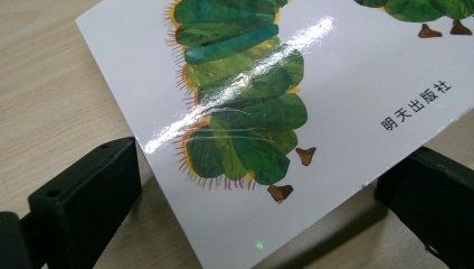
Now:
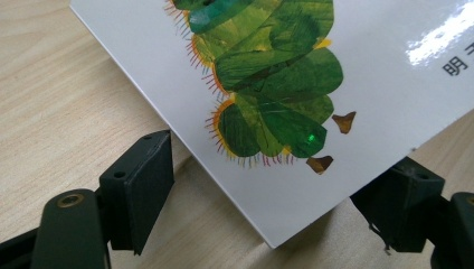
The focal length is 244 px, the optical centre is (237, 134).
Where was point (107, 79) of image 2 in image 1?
[85, 63]
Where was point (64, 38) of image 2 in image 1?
[57, 19]
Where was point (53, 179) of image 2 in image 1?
[6, 158]
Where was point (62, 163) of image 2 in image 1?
[19, 143]
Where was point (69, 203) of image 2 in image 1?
on the gripper
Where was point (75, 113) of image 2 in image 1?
[45, 95]
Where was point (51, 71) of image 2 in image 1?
[37, 50]
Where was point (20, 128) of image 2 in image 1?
out of view
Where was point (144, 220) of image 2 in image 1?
on the gripper
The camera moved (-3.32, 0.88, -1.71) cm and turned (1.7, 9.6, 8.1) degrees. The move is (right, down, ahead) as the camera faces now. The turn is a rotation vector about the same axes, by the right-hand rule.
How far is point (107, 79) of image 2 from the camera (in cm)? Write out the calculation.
Same point in image 1: (85, 63)
Lens distortion: small
With the camera's turn undone = (85, 63) rotated by (-1.7, -9.6, -8.1) degrees = (13, 90)
Parallax in x = 13 - 107 = -94 px
Pixels from centre = 13 - 237 = -224 px
Depth = (focal length * move right - pixels from centre * move ahead) / parallax = (244 * (-3.32) - (-224) * (-1.71)) / (-94) = (-810.08 - 383.04) / (-94) = -1193.12 / (-94) = 12.7 cm
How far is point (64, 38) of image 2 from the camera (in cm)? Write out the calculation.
Same point in image 1: (57, 19)
Lens distortion: small
With the camera's turn undone = (57, 19) rotated by (-1.7, -9.6, -8.1) degrees = (-30, 43)
Parallax in x = -30 - 64 = -94 px
Pixels from centre = -30 - 237 = -267 px
Depth = (focal length * move right - pixels from centre * move ahead) / parallax = (244 * (-3.32) - (-267) * (-1.71)) / (-94) = (-810.08 - 456.57) / (-94) = -1266.65 / (-94) = 13.5 cm
